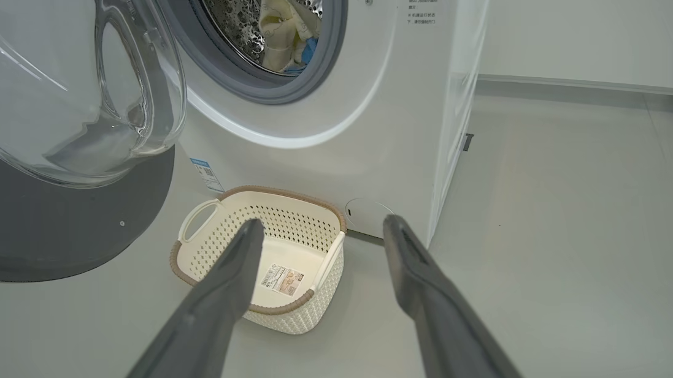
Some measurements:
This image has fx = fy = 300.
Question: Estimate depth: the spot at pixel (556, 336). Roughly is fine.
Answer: ~48 centimeters

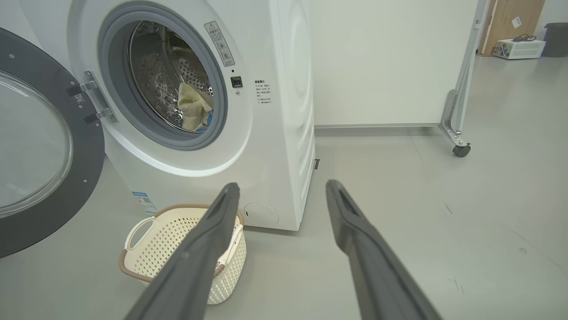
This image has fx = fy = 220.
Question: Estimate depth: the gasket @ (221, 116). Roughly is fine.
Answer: ~51 centimeters

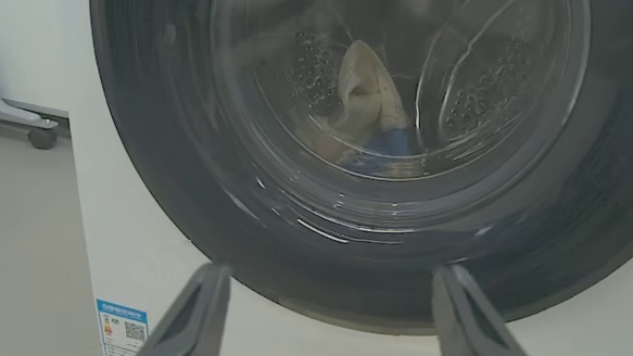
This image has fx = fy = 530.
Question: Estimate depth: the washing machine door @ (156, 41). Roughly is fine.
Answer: ~45 centimeters

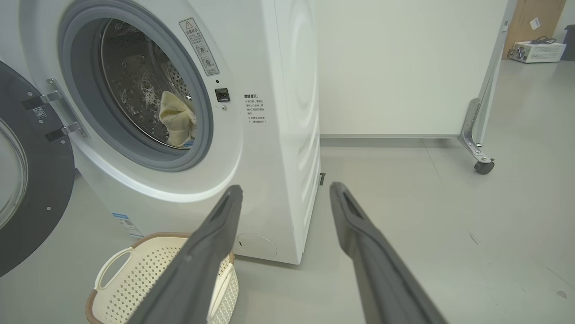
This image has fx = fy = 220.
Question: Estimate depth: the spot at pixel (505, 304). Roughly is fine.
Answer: ~46 centimeters

